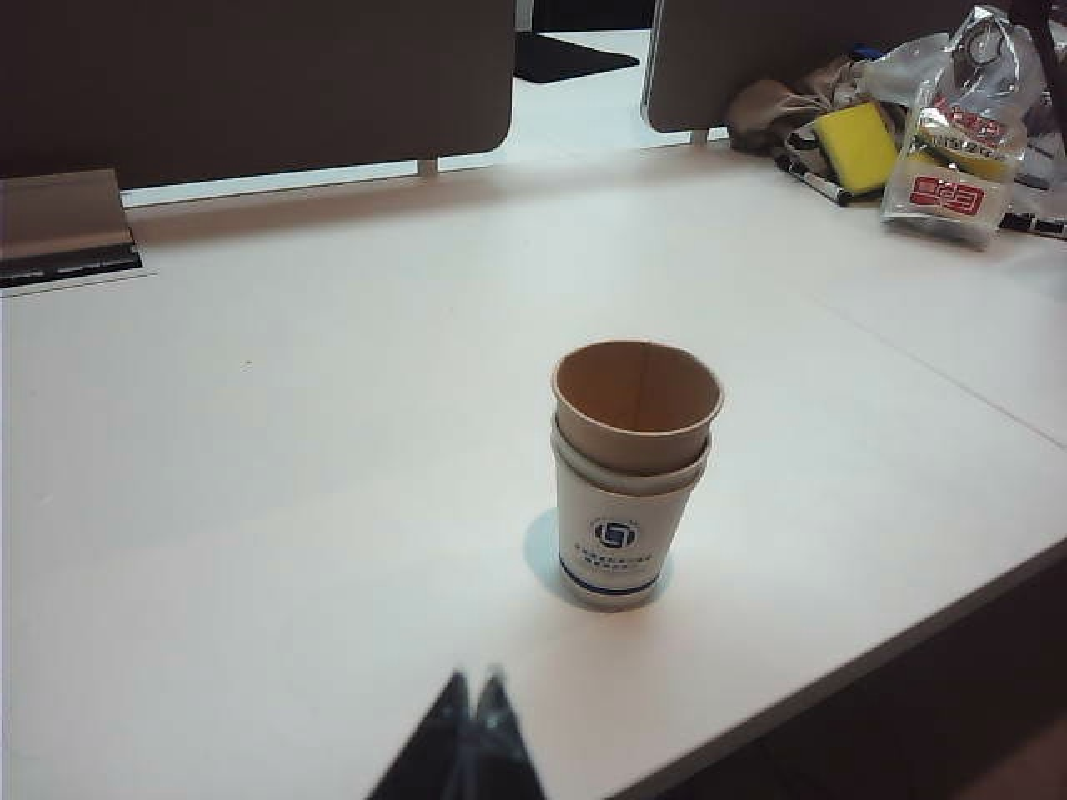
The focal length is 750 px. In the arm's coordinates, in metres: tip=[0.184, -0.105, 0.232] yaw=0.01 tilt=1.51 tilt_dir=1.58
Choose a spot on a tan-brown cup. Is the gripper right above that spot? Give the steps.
Tan-brown cup: at (639, 404)
Spot straight below the gripper: below the image
Error right in the image ~ 0.054 m
Error up in the image ~ 0.256 m
Image right, in the arm's axes = (cos(yaw), sin(yaw)) = (cos(0.01), sin(0.01)) = (1.000, 0.010)
Image up, in the arm's axes = (-sin(yaw), cos(yaw)) = (-0.010, 1.000)
Move = error right * image right + error up * image up = 0.054 * (1.000, 0.010) + 0.256 * (-0.010, 1.000) = (0.051, 0.257) m
New position = tip + move = (0.184, -0.105) + (0.051, 0.257) = (0.235, 0.152) m
Distance to move = sqrt(0.051**2 + 0.257**2) = 0.262 m
Lined up (within 0.02 m)? 0.262 >= 0.02, so no
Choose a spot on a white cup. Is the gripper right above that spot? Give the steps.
White cup: at (614, 535)
Spot straight below the gripper: below the image
Error right in the image ~ 0.040 m
Error up in the image ~ 0.201 m
Image right, in the arm's axes = (cos(yaw), sin(yaw)) = (cos(0.01), sin(0.01)) = (1.000, 0.010)
Image up, in the arm's axes = (-sin(yaw), cos(yaw)) = (-0.010, 1.000)
Move = error right * image right + error up * image up = 0.040 * (1.000, 0.010) + 0.201 * (-0.010, 1.000) = (0.038, 0.201) m
New position = tip + move = (0.184, -0.105) + (0.038, 0.201) = (0.222, 0.096) m
Distance to move = sqrt(0.038**2 + 0.201**2) = 0.205 m
Lined up (within 0.02 m)? 0.205 >= 0.02, so no
